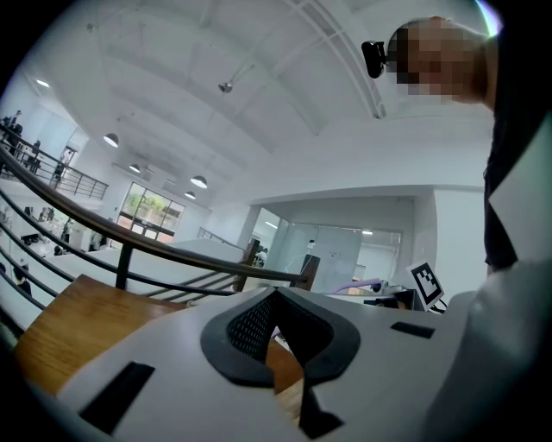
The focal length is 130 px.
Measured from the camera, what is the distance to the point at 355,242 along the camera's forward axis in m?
3.00

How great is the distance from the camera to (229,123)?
2.84 metres

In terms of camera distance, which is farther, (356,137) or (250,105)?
(250,105)

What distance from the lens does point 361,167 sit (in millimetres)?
1419

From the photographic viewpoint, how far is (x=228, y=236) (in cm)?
407.8

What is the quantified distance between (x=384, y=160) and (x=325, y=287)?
312.7 centimetres

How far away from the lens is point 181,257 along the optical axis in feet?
2.16

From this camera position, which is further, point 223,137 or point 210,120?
point 223,137

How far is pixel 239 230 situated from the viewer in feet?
12.16

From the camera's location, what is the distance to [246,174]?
4163mm

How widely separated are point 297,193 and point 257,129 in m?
2.21

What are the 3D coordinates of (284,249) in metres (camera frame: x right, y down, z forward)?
(0.309, 1.002, 4.620)

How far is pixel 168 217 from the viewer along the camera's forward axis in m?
5.94

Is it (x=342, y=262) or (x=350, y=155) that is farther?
(x=342, y=262)

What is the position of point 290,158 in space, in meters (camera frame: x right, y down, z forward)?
(0.316, -1.363, 2.647)

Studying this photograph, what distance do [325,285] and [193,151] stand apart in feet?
20.49

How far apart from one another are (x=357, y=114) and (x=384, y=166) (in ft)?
4.37

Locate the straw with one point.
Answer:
(362,284)
